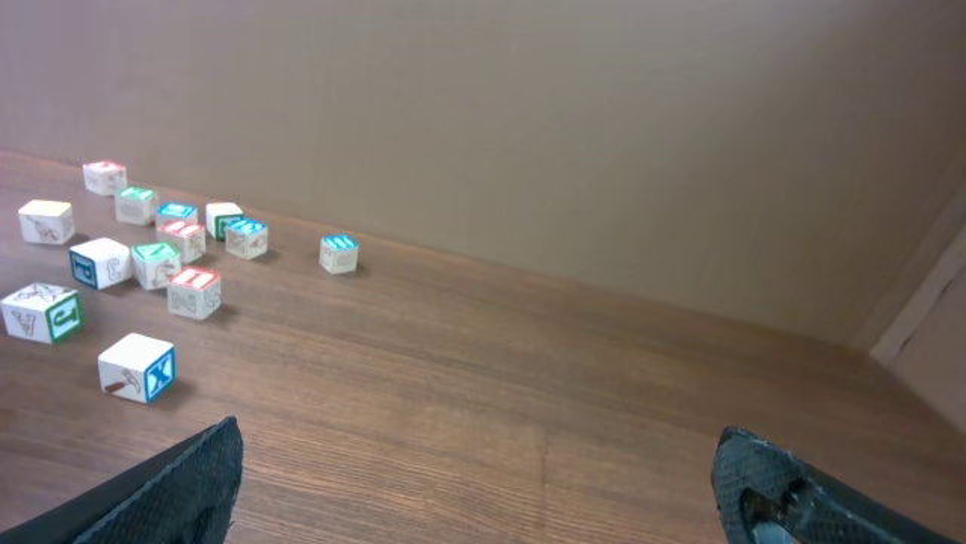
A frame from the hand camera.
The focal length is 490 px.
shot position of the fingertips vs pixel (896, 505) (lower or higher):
higher
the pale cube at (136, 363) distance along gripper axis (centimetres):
17.9
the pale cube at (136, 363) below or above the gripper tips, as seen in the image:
above
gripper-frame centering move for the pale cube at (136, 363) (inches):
8.5 left, then 4.2 down
